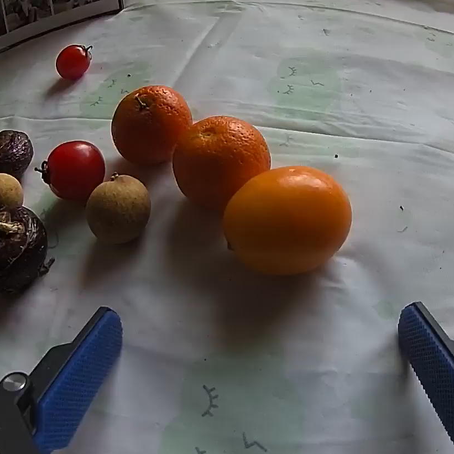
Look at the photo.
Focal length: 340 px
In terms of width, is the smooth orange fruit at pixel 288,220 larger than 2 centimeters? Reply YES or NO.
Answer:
YES
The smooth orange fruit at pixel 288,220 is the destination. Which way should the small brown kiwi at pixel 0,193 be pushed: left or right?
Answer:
right
